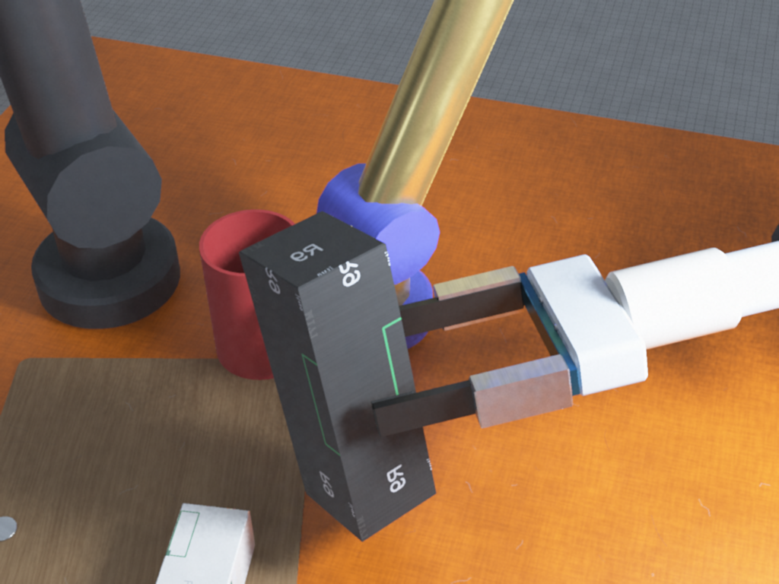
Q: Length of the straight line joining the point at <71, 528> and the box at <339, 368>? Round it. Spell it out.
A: twenty-seven centimetres
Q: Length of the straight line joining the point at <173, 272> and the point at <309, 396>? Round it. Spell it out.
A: thirty-two centimetres
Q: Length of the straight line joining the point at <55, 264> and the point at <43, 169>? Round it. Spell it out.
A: thirteen centimetres
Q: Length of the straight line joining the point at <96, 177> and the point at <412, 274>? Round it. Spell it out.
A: twenty-five centimetres
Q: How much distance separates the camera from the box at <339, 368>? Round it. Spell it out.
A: seventy centimetres
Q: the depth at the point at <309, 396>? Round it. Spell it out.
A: seventy-two centimetres
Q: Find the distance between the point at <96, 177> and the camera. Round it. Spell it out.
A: eighty-nine centimetres
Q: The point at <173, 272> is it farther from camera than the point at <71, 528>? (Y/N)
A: Y
